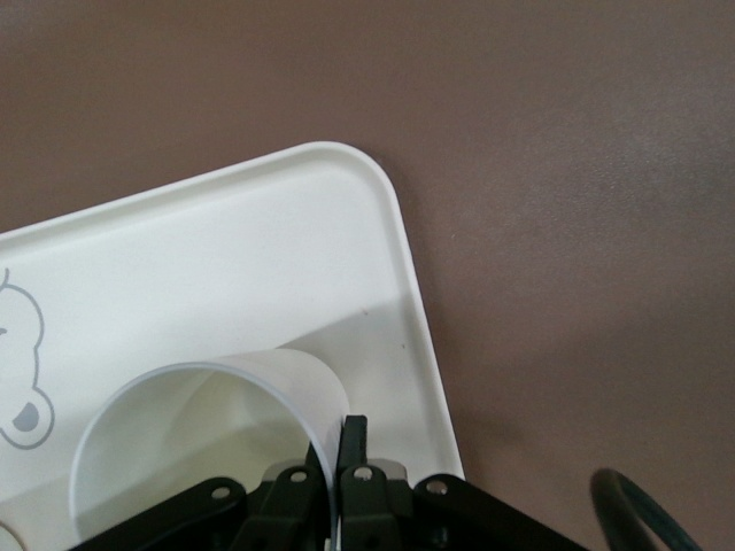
Along the viewing direction, how far away is the spot at (487,364) in centimetres? Roughly is fine. Don't use digits. nineteen centimetres
the depth at the tray @ (230,253) in centimetres? Roughly is fine. Don't use digits. twenty centimetres
Tell which is farther away: the spot at (117,527) or the spot at (665,294). the spot at (665,294)
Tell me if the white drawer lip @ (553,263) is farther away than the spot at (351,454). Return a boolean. not visible
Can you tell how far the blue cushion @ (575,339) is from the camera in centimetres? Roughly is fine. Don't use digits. can't see any blue cushion
Give the pixel coordinates of the cup. (195,425)
